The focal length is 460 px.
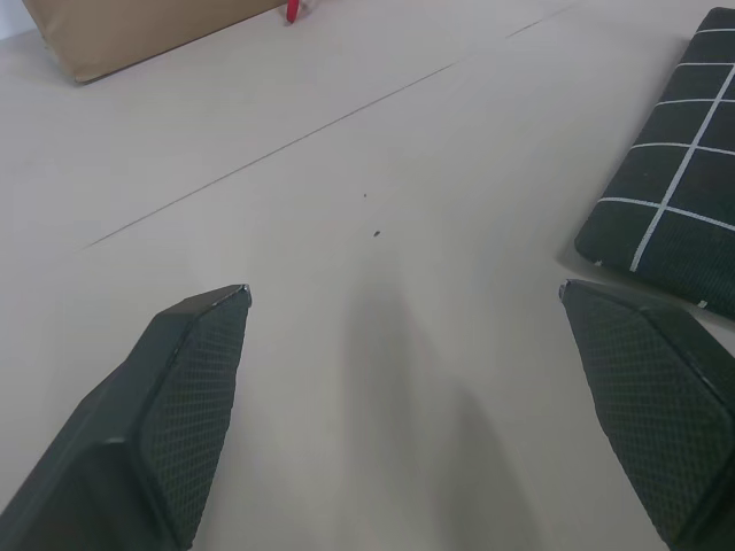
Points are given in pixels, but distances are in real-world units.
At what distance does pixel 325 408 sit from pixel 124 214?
0.150 meters

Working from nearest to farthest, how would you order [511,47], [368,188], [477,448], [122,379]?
[122,379]
[477,448]
[368,188]
[511,47]

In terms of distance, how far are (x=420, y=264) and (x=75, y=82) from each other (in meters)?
0.301

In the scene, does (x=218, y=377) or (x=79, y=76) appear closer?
(x=218, y=377)

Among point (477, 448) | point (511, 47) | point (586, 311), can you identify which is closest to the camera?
point (586, 311)

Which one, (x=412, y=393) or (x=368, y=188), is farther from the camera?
(x=368, y=188)

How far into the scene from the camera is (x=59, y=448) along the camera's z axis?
0.055 metres

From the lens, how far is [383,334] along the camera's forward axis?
0.161 meters

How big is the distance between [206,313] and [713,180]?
178 millimetres

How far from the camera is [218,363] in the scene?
7.9 cm

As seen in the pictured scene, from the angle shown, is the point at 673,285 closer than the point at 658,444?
No

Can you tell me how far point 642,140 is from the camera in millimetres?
193

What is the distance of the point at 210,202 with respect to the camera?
219mm

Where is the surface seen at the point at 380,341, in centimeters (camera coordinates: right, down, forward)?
(0.5, 2.2, 15.8)

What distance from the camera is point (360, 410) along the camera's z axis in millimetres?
141

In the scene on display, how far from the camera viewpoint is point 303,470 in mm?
129

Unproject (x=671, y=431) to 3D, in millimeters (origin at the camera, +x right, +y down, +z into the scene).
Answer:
(44, 23, 65)

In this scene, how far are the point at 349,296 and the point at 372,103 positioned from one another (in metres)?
0.143

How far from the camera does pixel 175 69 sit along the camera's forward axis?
318mm

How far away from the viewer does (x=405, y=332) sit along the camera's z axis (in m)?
0.160

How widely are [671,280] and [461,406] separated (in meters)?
0.083

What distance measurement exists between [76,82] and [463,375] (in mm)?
342

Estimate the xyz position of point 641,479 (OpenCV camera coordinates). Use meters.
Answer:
(0.044, 0.033, 0.072)
